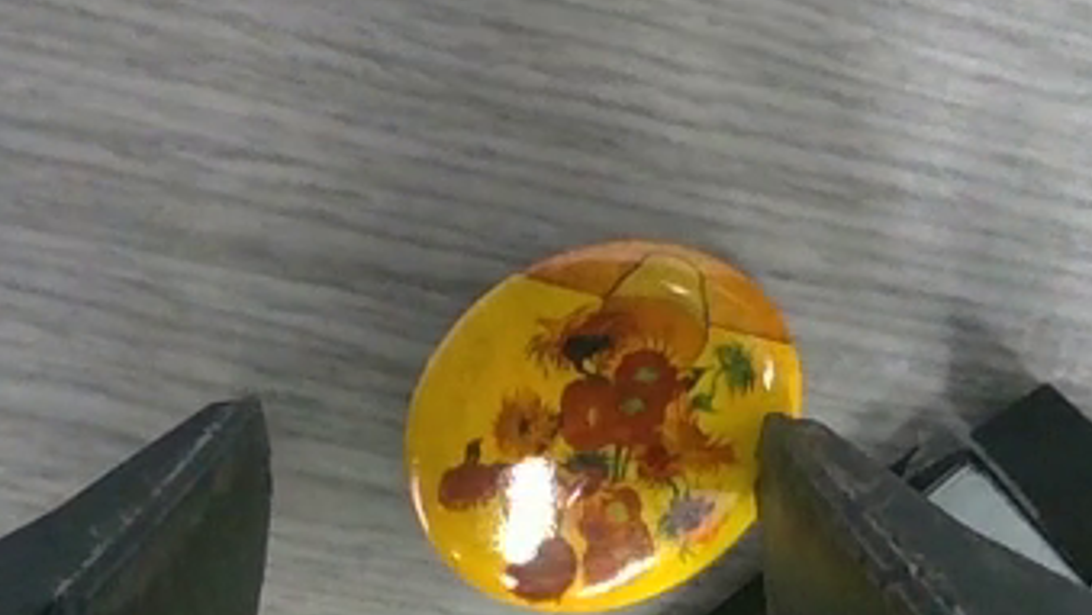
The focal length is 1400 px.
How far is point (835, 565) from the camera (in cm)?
11.0
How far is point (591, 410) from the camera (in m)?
0.141
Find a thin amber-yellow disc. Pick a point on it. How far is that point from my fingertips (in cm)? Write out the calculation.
Where the fingertips would meet: pixel (500, 434), depth ≈ 14.9 cm
Thin amber-yellow disc: pixel (613, 371), depth ≈ 14.0 cm
Forward = object depth - fingertip depth = 14.0 - 14.9 = -0.9 cm
Right of the fingertips ≈ 1.2 cm
Down from the fingertips ≈ -0.7 cm
Distance = √(forward² + right² + down²) = √((-0.9)² + 1.2² + (-0.7)²) = 1.7 cm
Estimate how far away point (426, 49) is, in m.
0.140
